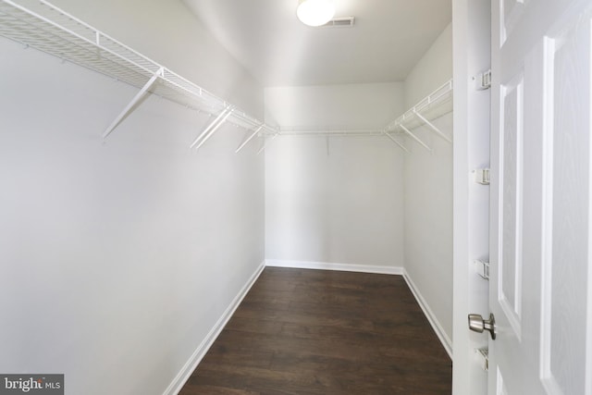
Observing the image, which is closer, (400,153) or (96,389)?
(96,389)

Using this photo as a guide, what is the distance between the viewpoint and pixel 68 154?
1.02m

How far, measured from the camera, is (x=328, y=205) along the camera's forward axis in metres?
3.69

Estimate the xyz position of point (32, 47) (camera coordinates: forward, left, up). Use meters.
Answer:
(0.90, 0.91, 0.52)

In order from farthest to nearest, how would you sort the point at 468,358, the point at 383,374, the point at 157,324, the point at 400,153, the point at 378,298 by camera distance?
1. the point at 400,153
2. the point at 378,298
3. the point at 383,374
4. the point at 157,324
5. the point at 468,358

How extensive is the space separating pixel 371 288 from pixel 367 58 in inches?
103

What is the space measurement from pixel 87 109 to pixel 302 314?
236 cm

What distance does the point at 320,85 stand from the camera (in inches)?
139

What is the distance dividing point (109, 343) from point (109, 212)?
0.62 meters

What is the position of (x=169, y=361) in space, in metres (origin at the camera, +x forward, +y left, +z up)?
(1.66, 0.81, -1.05)

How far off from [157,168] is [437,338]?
8.40 ft

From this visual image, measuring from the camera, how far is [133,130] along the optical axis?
1.34 meters

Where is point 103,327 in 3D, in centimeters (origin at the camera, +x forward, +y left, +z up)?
(118, 88, -59)

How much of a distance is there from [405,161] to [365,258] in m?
1.44

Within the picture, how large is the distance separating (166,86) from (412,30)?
6.45 ft

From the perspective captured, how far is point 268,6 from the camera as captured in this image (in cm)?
176

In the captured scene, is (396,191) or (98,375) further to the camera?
(396,191)

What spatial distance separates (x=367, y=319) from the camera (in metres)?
2.51

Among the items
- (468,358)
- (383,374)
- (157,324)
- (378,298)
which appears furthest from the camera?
(378,298)

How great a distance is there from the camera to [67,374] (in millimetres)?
1020

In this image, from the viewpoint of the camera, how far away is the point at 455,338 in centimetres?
105

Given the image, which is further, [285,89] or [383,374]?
[285,89]

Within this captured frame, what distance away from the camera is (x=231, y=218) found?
2635mm
